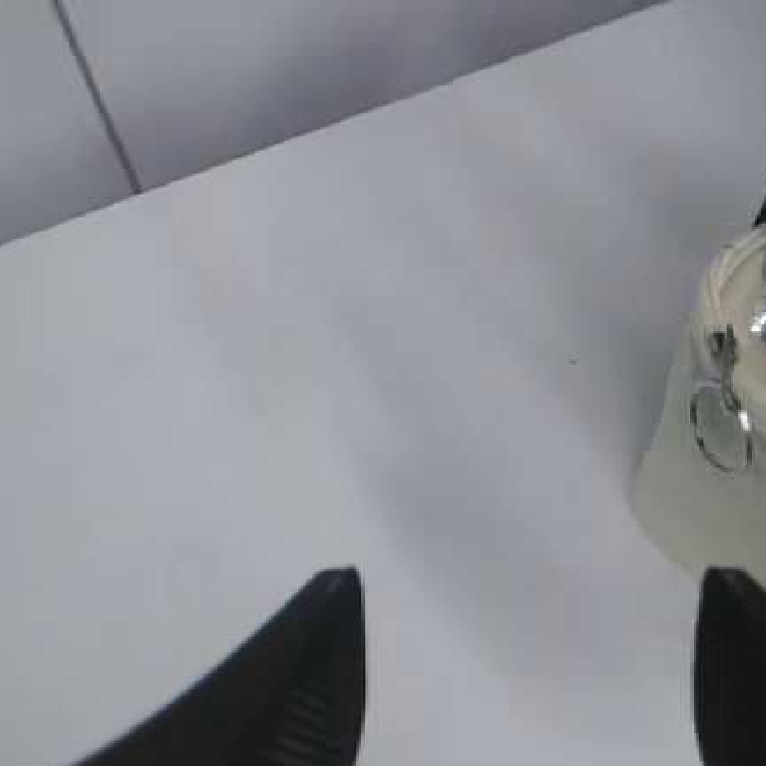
How far forward is the zipper at pixel column 719, row 423, measured from the fingertips along where the gripper points? Answer: The approach depth from the fingertips to the zipper at pixel column 719, row 423 is about 13.1 centimetres.
Quick one: is the zipper at pixel column 719, row 423 leftward of the tool tip? Answer: no
